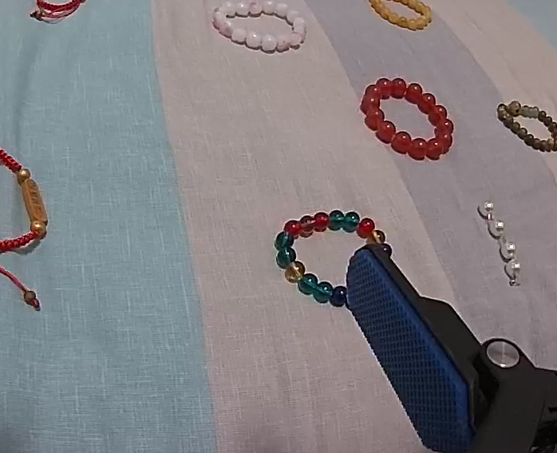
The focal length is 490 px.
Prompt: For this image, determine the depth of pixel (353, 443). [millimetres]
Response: 225 millimetres.

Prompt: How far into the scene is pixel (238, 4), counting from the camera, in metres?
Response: 0.385 metres.

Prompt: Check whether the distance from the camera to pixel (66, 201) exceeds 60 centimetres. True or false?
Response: False.

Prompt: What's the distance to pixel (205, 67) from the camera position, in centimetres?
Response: 34.0 centimetres.

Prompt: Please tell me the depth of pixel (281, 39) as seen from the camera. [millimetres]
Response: 366 millimetres.

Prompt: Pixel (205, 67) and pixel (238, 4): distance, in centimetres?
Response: 8.7 centimetres.

